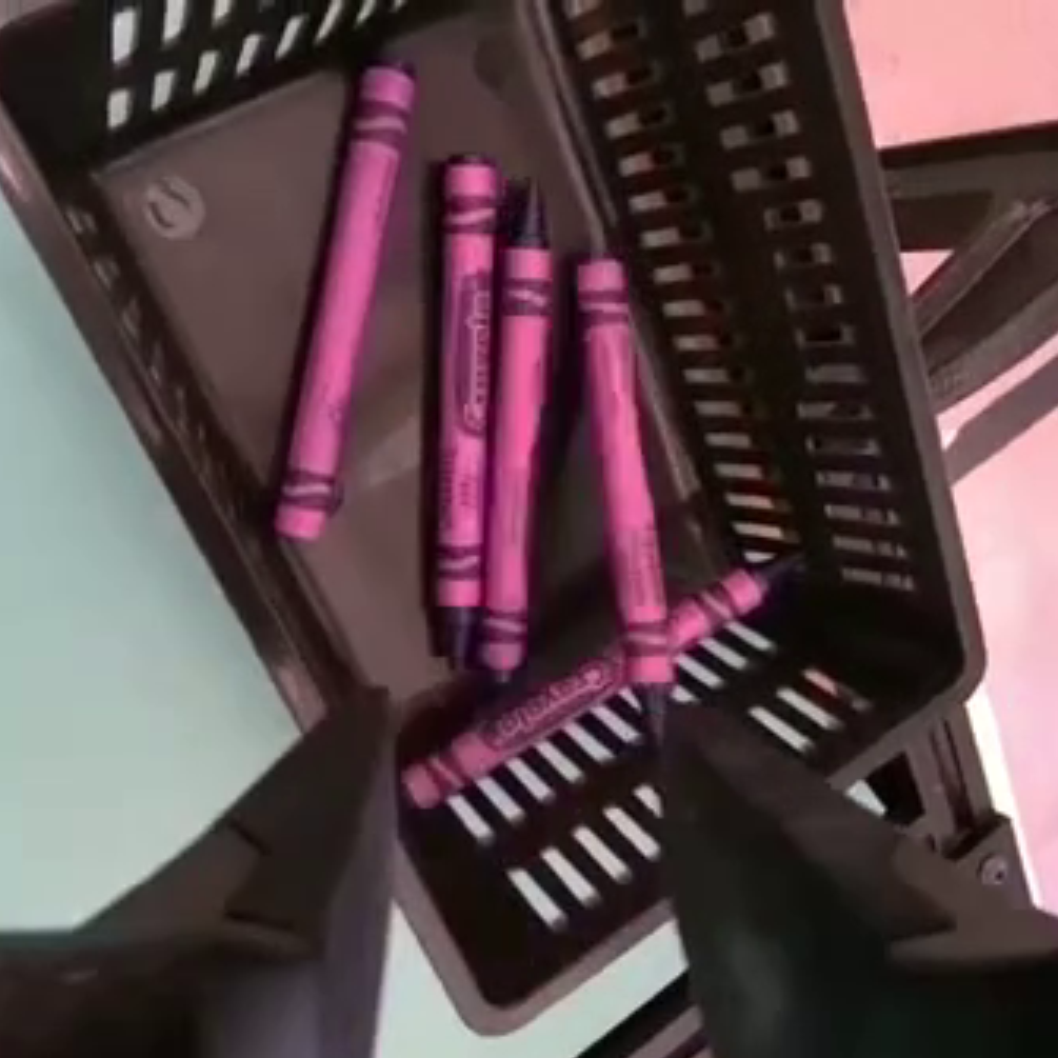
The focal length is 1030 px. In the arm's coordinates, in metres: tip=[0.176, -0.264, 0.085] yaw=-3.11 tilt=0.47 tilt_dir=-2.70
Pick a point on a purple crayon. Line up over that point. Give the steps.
Purple crayon: pixel (311, 491)
Spot straight below the gripper: (304, 603)
Gap right in the image ~ -0.001 m
Gap up in the image ~ 0.020 m
Image right, in the arm's axes = (cos(yaw), sin(yaw)) = (cos(-3.11), sin(-3.11)) = (-1.000, -0.032)
Image up, in the arm's axes = (-sin(yaw), cos(yaw)) = (0.032, -1.000)
Move = gap right * image right + gap up * image up = -0.001 * (-1.000, -0.032) + 0.020 * (0.032, -1.000) = (0.002, -0.020) m
Target = tip + move = (0.176, -0.264) + (0.002, -0.020) = (0.178, -0.284) m
Length of the move = sqrt(0.002**2 + (-0.020)**2) = 0.02010 m
Lined up before the move (within 0.02 m)? 0.02010 >= 0.02, so no
